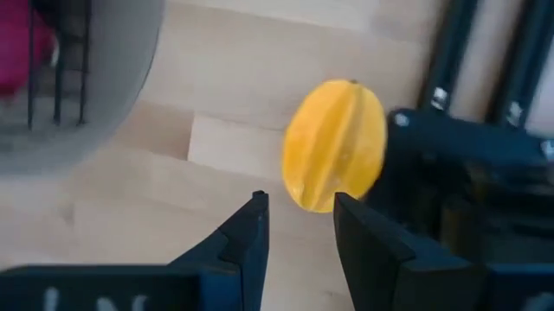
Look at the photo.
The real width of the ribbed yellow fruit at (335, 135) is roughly 7.3 cm.
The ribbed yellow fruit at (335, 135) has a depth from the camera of 19.9 cm.
